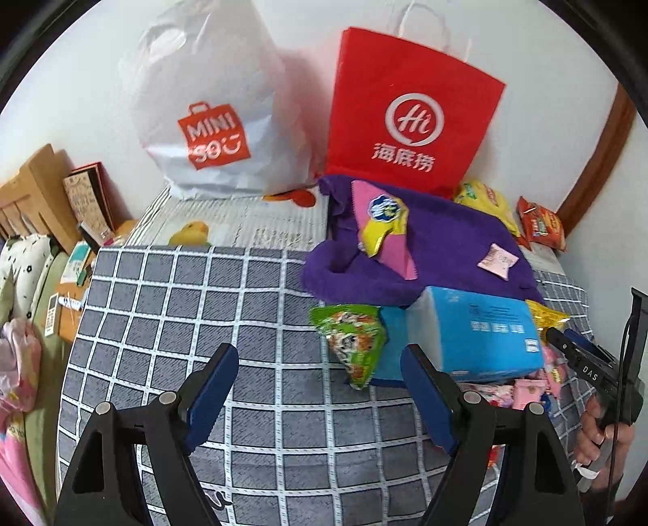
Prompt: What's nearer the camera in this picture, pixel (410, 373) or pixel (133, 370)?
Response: Pixel (410, 373)

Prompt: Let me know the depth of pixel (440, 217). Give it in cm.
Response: About 37.5 centimetres

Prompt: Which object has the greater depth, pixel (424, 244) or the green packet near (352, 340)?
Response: Pixel (424, 244)

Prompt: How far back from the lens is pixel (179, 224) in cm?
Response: About 30.5 centimetres

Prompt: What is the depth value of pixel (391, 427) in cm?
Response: About 18.6 centimetres

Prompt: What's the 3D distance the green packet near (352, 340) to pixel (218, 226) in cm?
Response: About 23.8 centimetres

